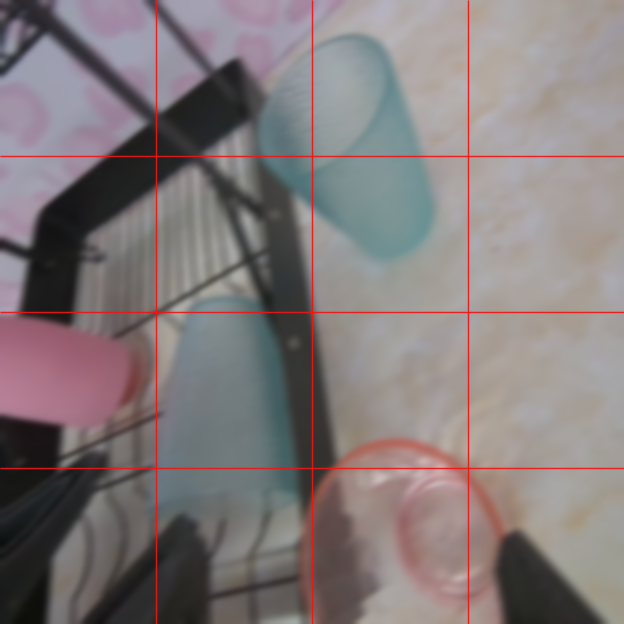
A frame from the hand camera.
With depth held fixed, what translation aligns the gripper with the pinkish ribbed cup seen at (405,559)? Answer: Right by 3.4 centimeters and down by 12.8 centimeters.
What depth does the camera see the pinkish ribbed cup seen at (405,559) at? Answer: Around 23.2 centimeters.
